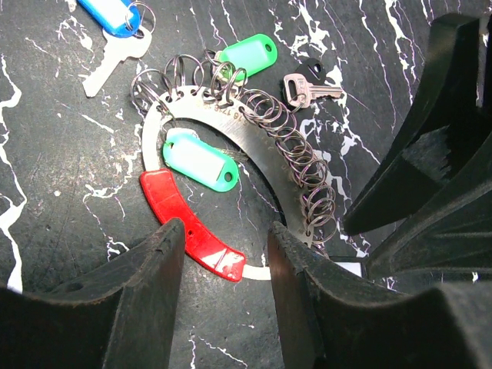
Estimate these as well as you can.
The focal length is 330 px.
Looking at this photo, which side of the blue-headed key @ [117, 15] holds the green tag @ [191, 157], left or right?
Right.
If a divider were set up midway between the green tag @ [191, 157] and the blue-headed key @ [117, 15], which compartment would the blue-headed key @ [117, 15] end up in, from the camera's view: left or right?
Left.
